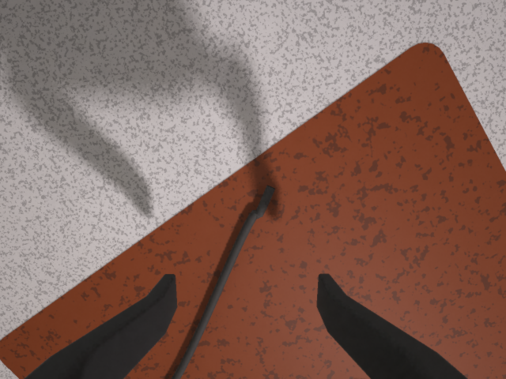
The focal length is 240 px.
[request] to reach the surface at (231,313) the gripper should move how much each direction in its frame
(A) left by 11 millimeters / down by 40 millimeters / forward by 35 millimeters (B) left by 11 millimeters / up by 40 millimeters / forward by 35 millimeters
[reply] (A) left by 11 millimeters / down by 40 millimeters / forward by 35 millimeters
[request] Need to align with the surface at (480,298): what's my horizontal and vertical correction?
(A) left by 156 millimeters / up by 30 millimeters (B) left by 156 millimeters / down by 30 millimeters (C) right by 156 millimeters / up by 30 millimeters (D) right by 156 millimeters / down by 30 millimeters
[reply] (D) right by 156 millimeters / down by 30 millimeters
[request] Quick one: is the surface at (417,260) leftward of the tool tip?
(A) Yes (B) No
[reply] (B) No
